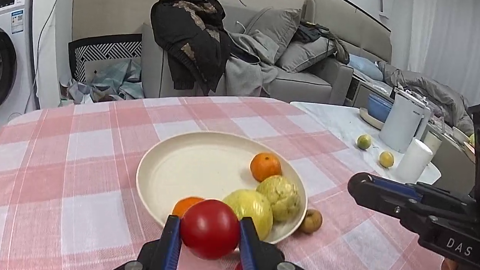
Operator: Which side of the small brown fruit at (312, 222), right or left from the camera's view, is nearer to the dark jacket at (187, 18) for a hand to reach in?
Robot: left
Operator: Camera's view: is rightward or leftward the way to push the small brown fruit at (312, 222) so it ends up touching the red tomato at (210, 225)?
Robot: leftward
Operator: If this scene were split into depth-ordered layers for compositing, would the layer for the red tomato at (210, 225) sit below the layer for the dark jacket at (187, 18)?
Robot: no
Operator: If the items were numbered upward starting from the bottom of the picture, which of the dark jacket at (187, 18) or the red tomato at (210, 225) gets the smaller number?
Robot: the red tomato
Operator: If a depth cutoff kept only the closer of the red tomato at (210, 225) and the dark jacket at (187, 18), would the red tomato at (210, 225) be kept?
Robot: yes
